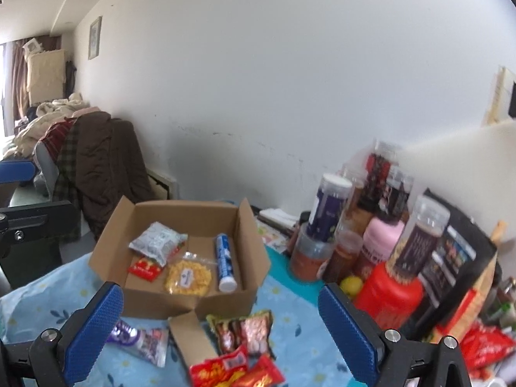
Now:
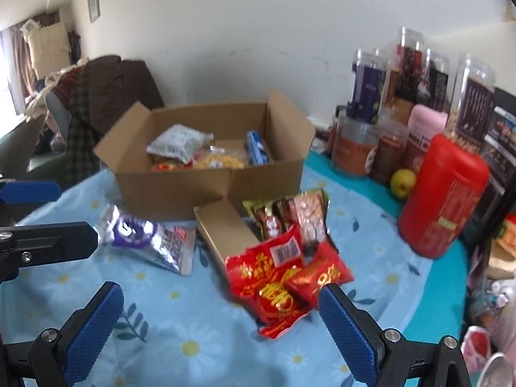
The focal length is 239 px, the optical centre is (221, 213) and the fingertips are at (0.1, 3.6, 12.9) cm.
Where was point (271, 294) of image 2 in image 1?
out of view
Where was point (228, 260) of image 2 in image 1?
[192, 367]
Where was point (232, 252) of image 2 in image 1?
[195, 360]
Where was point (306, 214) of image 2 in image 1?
[254, 332]
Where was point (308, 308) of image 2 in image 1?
out of view
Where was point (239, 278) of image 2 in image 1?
[199, 378]
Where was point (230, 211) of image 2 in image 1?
[196, 322]
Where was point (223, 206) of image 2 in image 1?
[190, 317]
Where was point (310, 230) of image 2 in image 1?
[255, 344]
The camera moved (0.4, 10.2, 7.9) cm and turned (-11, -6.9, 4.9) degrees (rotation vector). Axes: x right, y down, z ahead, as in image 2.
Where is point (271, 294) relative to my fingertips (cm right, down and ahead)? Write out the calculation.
Match in image 1: out of view, so can't triangulate
Estimated depth: about 19.7 cm
Right of the camera: about 4.3 cm
Down from the camera: about 7.1 cm
From the fingertips = (right, down, depth) - fingertips = (4.3, 7.1, 19.7) - (0.1, 3.6, 12.9) = (4.2, 3.5, 6.8) cm
Between the fingers? no
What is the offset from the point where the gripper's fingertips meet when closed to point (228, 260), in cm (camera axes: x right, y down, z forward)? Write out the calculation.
Match in image 1: (192, 367)
Lens distortion: too large to triangulate
Estimated depth: about 21.1 cm
Right of the camera: about 0.6 cm
Down from the camera: about 4.3 cm
From the fingertips = (right, down, depth) - fingertips = (0.6, 4.3, 21.1) - (0.1, 3.6, 12.9) = (0.5, 0.7, 8.2) cm
Between the fingers? no
